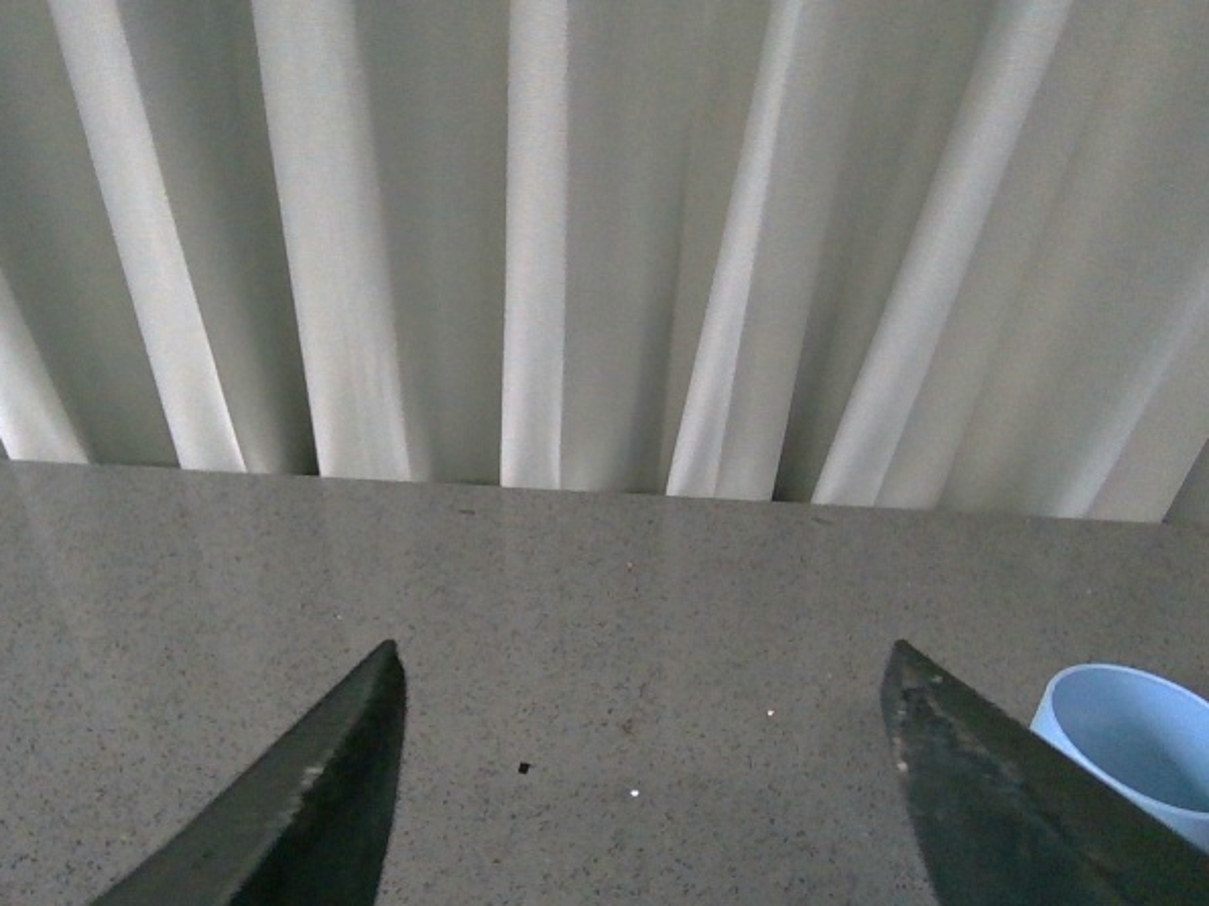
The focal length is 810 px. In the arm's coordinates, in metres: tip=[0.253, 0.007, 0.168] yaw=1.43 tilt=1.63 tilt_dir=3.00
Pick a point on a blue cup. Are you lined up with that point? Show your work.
Blue cup: pixel (1136, 740)
Spot straight below the gripper: below the picture
Offset right in the picture ~ 0.255 m
Offset up in the picture ~ 0.188 m
Picture right, in the arm's axes = (cos(yaw), sin(yaw)) = (cos(1.43), sin(1.43)) = (0.140, 0.990)
Picture up, in the arm's axes = (-sin(yaw), cos(yaw)) = (-0.990, 0.140)
Move = offset right * picture right + offset up * picture up = 0.255 * (0.140, 0.990) + 0.188 * (-0.990, 0.140) = (-0.150, 0.279) m
New position = tip + move = (0.253, 0.007) + (-0.150, 0.279) = (0.103, 0.286) m
Distance to move = sqrt((-0.150)**2 + 0.279**2) = 0.317 m
Lined up (within 0.02 m)? 0.317 >= 0.02, so no
